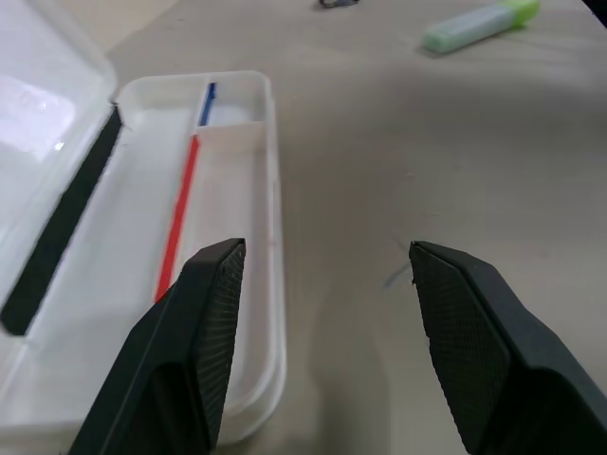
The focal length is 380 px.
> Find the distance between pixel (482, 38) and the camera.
about 0.282 m
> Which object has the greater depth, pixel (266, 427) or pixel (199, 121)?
pixel (199, 121)
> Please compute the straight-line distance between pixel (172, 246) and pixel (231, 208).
about 0.034 m
